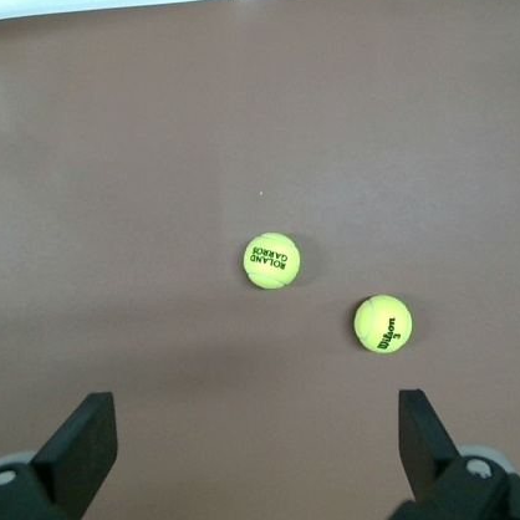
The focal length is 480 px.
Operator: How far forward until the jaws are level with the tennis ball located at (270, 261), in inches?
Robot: 15.7 in
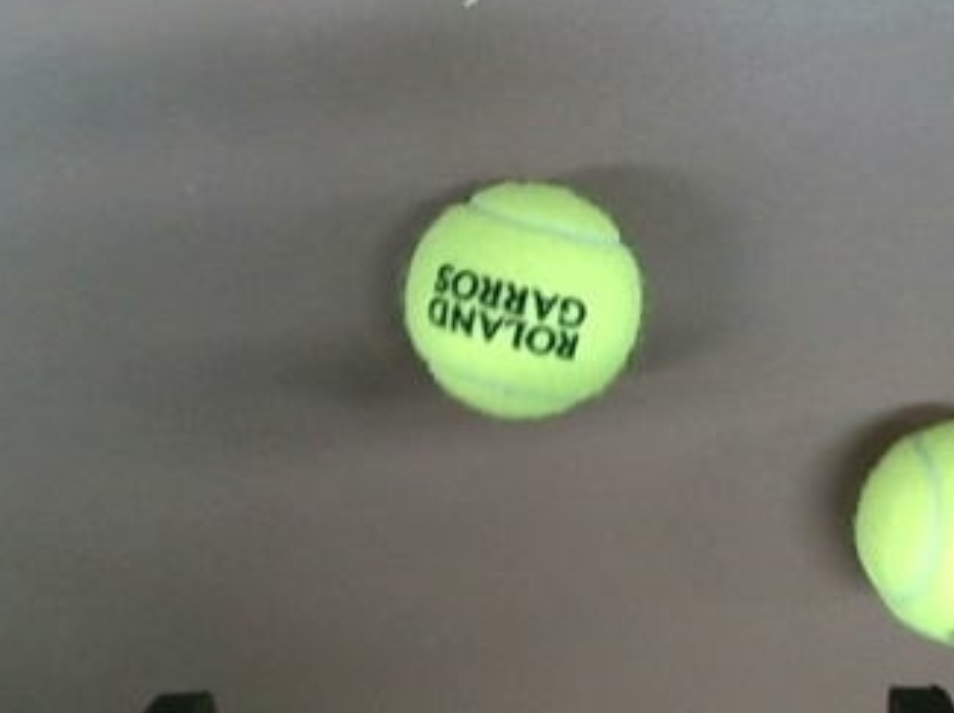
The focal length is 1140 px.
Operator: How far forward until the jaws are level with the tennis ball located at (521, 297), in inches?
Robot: 5.8 in
